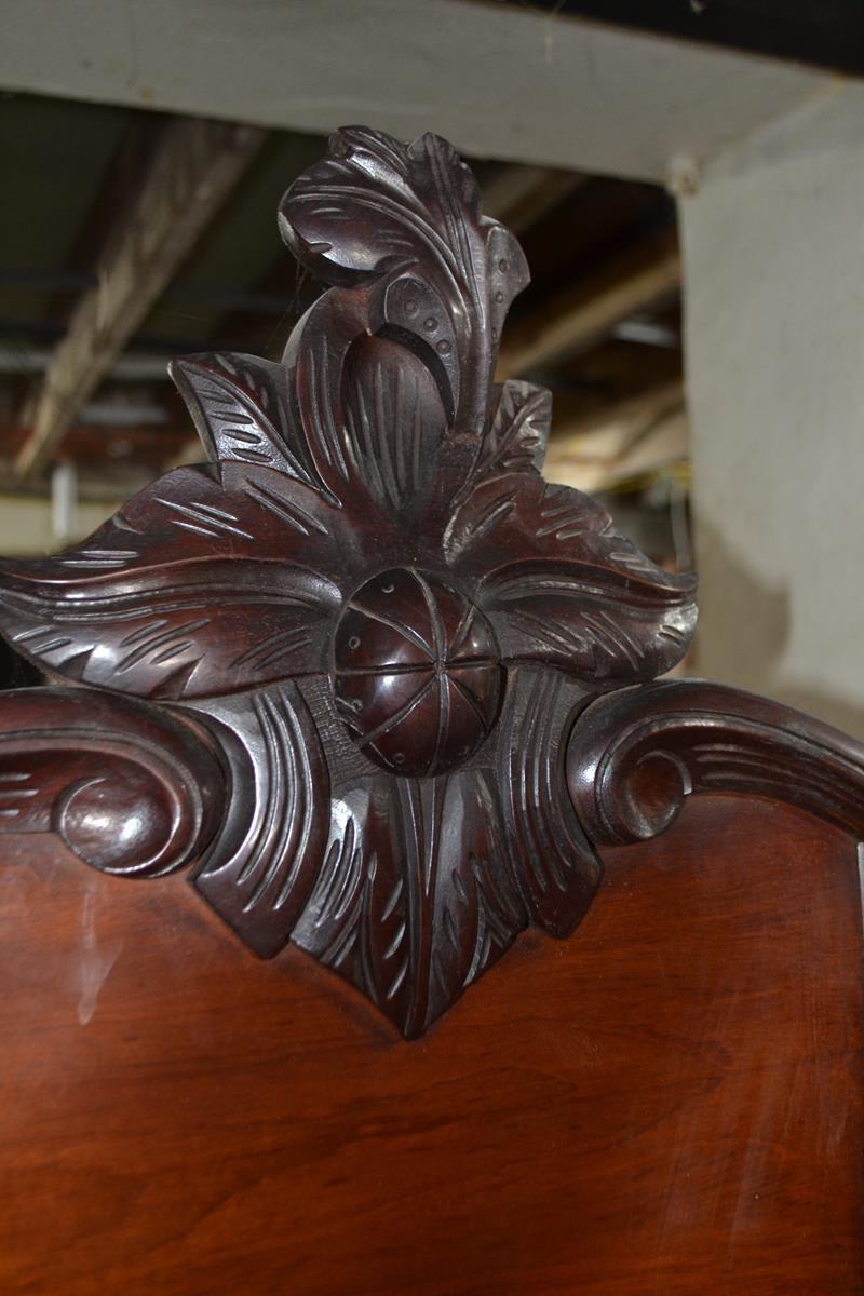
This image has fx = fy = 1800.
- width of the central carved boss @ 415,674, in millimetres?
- 56 millimetres
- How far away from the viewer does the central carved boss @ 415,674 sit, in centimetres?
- 60.1 centimetres
